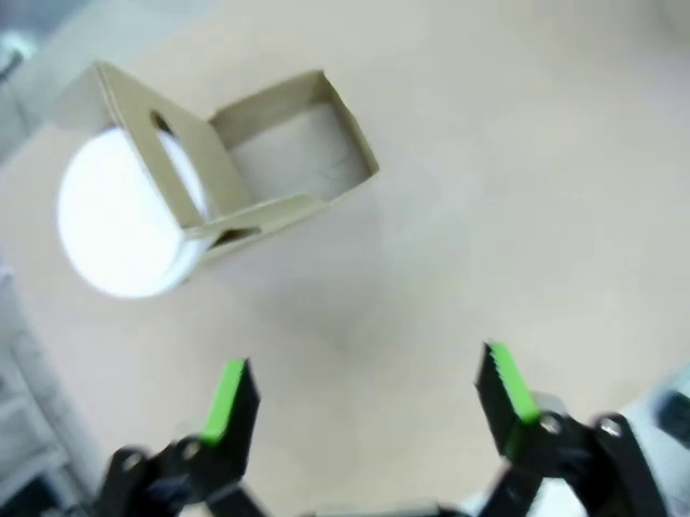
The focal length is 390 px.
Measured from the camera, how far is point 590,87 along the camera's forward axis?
0.329 meters

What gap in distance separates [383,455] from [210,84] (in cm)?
41.5

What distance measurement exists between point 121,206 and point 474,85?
0.319 metres

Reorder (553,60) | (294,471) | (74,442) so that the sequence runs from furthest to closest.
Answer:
(74,442) > (294,471) > (553,60)

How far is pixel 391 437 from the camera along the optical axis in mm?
375

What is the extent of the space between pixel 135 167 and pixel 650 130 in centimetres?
49.3

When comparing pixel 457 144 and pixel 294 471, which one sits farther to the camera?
pixel 294 471

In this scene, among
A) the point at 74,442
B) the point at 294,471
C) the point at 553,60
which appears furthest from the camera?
the point at 74,442

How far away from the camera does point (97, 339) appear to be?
0.369m

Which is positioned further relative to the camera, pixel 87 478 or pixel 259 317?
pixel 87 478

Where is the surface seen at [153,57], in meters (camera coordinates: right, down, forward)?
(-0.199, -0.216, 0.334)

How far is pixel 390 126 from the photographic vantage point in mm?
340

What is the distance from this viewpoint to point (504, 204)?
1.134ft

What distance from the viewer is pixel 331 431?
14.76 inches

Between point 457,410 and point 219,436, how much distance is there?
12.99 inches

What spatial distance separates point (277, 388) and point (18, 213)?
37.8 centimetres

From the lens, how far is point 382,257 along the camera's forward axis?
35.4 centimetres

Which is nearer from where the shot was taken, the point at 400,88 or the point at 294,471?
the point at 400,88

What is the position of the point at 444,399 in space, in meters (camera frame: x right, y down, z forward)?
(0.100, 0.136, 0.369)

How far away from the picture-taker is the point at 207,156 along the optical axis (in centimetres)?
20.7

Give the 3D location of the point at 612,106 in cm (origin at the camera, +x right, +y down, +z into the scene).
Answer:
(29.2, -17.2, 33.0)

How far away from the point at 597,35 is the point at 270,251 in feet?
1.427

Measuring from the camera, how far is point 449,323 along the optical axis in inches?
14.16
